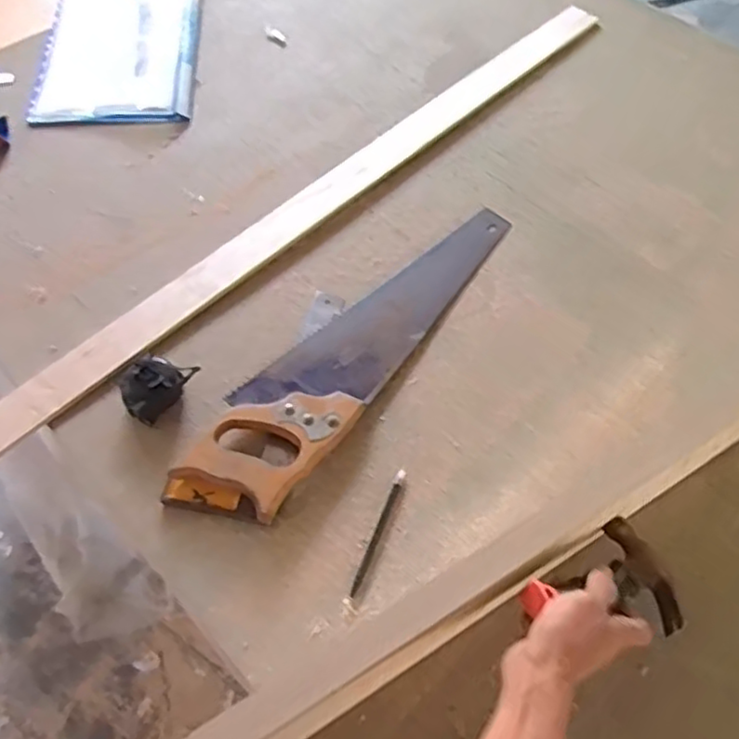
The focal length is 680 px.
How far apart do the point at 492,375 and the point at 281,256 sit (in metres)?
0.31

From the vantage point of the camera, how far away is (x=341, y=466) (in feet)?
2.39

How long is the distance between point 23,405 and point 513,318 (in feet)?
1.86

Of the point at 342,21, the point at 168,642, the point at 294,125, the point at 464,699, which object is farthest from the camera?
the point at 168,642

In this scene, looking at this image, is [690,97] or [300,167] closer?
[300,167]

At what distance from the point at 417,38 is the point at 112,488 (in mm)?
871

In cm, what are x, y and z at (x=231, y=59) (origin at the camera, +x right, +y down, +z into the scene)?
(-21.9, -49.4, 107.2)

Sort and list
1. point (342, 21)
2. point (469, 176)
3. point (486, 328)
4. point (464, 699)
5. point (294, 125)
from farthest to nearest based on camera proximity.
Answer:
point (342, 21) > point (294, 125) > point (469, 176) > point (486, 328) > point (464, 699)

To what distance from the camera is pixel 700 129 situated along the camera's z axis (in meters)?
1.02

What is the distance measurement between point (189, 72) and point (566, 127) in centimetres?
58.3

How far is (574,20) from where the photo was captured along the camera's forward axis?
112.3cm

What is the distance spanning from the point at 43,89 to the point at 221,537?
74.0 cm

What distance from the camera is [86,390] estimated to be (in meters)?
0.76

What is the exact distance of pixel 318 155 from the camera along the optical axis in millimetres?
977

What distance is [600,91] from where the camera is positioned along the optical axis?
104.6 cm

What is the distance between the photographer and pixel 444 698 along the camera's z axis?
603mm

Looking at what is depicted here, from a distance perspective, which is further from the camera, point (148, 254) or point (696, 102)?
point (696, 102)

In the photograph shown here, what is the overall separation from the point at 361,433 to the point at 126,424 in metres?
0.25

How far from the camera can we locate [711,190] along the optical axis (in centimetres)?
94.1

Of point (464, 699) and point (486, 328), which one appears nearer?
point (464, 699)

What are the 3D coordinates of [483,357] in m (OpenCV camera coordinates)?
(0.135, -0.015, 0.799)

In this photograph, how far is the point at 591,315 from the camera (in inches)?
32.79

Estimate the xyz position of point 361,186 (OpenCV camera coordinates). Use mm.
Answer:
(-11, -252, 928)
